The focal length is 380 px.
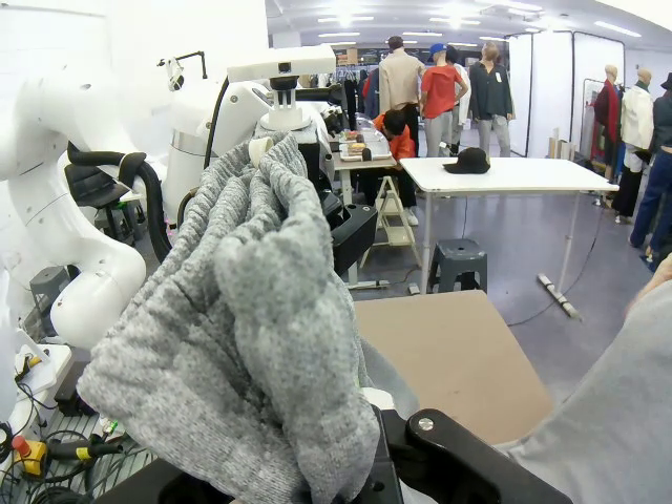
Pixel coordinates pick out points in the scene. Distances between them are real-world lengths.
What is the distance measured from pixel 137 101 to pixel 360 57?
3389 mm

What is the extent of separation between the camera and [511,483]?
7.0cm

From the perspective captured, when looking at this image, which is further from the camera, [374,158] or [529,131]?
[529,131]

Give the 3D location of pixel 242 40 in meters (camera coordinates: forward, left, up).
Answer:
(3.255, 0.938, 2.226)

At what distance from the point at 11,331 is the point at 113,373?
99.6 cm

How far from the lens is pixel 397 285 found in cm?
252.2

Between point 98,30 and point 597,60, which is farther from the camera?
point 597,60

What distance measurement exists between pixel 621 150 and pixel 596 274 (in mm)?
1698

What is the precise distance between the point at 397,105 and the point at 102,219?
312.5cm

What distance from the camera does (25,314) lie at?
2.187 m

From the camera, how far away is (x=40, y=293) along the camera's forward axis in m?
2.106

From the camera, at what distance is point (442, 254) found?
202.9 centimetres

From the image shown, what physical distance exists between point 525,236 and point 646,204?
1.154m

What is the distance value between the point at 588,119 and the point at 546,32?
1659 millimetres

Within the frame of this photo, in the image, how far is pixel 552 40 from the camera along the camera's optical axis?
4.146 m

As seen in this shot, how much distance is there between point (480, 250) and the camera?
2.038 metres

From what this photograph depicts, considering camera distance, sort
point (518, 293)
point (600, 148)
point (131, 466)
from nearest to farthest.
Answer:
point (131, 466) < point (518, 293) < point (600, 148)

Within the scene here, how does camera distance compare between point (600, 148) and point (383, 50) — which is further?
point (383, 50)

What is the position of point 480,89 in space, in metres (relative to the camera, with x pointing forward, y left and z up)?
(3.751, -1.613, 1.955)

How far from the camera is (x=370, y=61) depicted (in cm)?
514.5

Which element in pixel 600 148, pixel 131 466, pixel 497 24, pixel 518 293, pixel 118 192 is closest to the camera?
pixel 131 466

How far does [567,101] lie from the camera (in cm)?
417.0

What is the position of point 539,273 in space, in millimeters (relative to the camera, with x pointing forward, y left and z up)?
(2438, -1436, -65)
